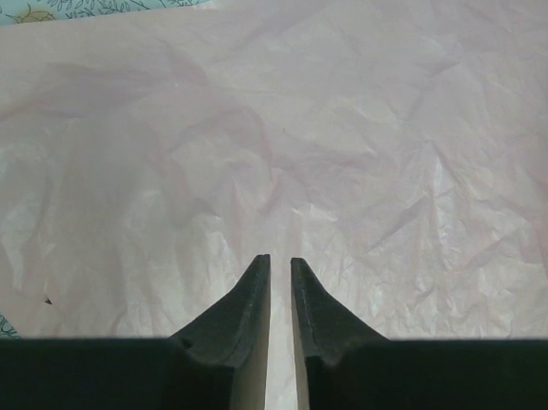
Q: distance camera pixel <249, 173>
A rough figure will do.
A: About 28 cm
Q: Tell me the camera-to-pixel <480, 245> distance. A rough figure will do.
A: About 34 cm
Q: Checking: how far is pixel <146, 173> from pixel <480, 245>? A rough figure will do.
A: About 27 cm
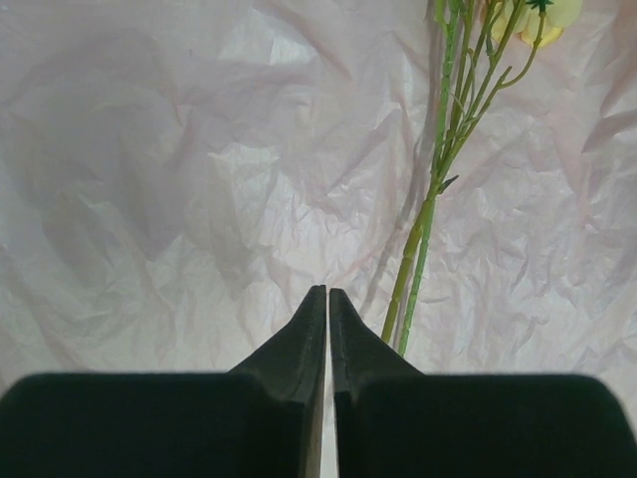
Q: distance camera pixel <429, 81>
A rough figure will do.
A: About 27 cm
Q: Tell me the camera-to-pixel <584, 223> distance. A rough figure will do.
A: About 30 cm
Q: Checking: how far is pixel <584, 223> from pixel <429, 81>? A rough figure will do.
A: About 16 cm
